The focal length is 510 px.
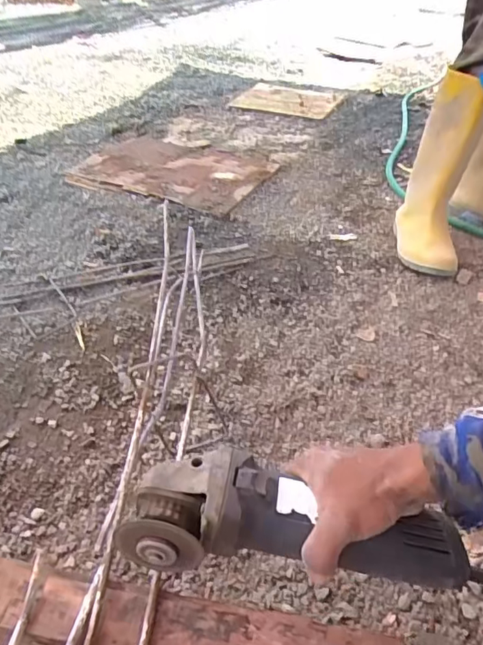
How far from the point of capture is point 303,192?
1.300 meters

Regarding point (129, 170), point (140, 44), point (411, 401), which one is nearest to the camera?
point (411, 401)

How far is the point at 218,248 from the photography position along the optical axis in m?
1.013

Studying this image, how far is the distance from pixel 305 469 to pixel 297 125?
1566 millimetres

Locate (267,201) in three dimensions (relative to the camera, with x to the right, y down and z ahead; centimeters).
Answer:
(6.2, -29.2, 122.8)

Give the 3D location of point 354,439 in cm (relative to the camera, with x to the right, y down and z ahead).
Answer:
(14.9, 15.5, 67.1)

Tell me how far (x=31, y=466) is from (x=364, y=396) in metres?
0.452

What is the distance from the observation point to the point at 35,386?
695 millimetres

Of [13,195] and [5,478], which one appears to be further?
[13,195]

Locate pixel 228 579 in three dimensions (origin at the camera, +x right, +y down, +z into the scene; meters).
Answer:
(-0.013, 0.258, 0.510)

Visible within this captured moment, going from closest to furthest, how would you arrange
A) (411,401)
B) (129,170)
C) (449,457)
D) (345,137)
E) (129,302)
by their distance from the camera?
(449,457) < (411,401) < (129,302) < (129,170) < (345,137)

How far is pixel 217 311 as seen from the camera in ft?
2.856

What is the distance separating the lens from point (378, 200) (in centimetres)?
133.2

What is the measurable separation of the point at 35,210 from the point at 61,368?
1.641 feet

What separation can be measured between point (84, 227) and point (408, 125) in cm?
139.6

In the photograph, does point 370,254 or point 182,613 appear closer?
point 182,613

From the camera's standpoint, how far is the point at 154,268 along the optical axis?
3.070ft

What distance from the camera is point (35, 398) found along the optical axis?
0.680 meters

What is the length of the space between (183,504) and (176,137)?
52.10 inches

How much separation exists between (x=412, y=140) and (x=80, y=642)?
1787 mm

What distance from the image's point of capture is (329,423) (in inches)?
27.16

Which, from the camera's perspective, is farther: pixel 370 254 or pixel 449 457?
pixel 370 254

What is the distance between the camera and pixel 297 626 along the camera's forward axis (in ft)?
1.270
